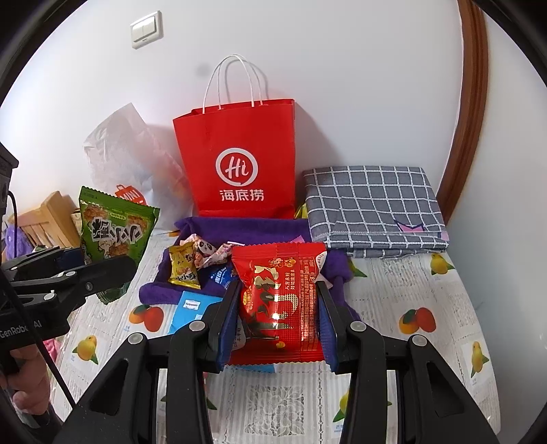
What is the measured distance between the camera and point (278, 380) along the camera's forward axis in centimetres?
23.9

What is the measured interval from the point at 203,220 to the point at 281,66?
1.260ft

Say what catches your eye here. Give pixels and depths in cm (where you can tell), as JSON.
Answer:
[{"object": "fruit-print tablecloth", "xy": [450, 340]}, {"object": "red snack packet", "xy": [284, 304], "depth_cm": 9.6}, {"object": "folded grey checked cloth", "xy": [373, 208], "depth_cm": 43.1}]

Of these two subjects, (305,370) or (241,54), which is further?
(241,54)

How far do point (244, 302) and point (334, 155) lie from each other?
1.526 ft

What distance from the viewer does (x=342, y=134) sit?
437mm

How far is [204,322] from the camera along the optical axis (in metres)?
0.08

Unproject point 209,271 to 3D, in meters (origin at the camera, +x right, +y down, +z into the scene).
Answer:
(-0.130, 0.073, 0.375)

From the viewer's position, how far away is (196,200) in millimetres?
445

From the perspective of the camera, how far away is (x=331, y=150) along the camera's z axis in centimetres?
46.7

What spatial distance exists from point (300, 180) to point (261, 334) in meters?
0.46

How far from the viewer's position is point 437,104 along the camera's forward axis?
337mm

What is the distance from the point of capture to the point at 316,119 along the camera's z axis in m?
0.42

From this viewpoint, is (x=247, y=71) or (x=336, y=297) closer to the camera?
(x=336, y=297)

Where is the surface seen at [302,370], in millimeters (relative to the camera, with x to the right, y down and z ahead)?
(34, 195, 250)

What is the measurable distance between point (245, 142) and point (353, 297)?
33.4cm

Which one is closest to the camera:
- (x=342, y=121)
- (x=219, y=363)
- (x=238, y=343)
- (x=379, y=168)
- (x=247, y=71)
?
(x=219, y=363)

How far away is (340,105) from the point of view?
15.35 inches
